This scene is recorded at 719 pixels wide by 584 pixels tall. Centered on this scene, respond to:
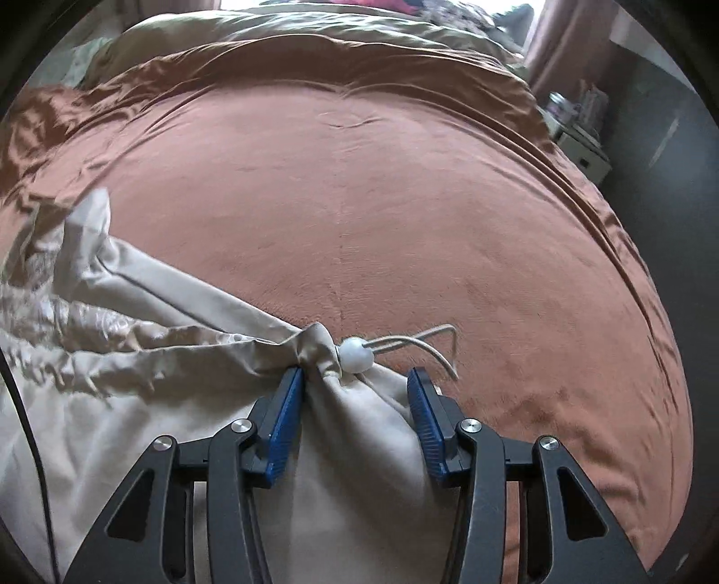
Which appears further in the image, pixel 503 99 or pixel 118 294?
pixel 503 99

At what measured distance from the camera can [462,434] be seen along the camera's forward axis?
75mm

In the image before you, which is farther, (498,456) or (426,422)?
(426,422)

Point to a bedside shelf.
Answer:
(579, 134)

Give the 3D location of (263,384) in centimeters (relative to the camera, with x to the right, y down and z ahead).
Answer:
(-4.0, 3.6, 11.5)

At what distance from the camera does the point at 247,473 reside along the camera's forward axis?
2.43 inches

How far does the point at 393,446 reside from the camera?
0.311 ft

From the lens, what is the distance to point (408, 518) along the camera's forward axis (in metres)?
0.086

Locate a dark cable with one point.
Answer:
(28, 430)

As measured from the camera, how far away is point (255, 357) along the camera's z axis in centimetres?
11.8

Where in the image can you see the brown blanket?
[359, 202]

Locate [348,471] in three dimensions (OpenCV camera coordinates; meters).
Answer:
(-0.003, 0.070, 0.101)

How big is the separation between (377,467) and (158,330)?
12.7 cm

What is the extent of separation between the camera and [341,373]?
0.383 feet

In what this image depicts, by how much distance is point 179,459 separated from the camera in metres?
0.062

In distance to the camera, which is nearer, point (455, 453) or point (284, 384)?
point (455, 453)

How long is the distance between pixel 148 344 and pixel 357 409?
114 millimetres

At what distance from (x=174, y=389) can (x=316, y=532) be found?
0.095 m

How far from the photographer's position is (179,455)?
0.209ft

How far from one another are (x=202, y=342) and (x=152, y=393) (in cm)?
4.3
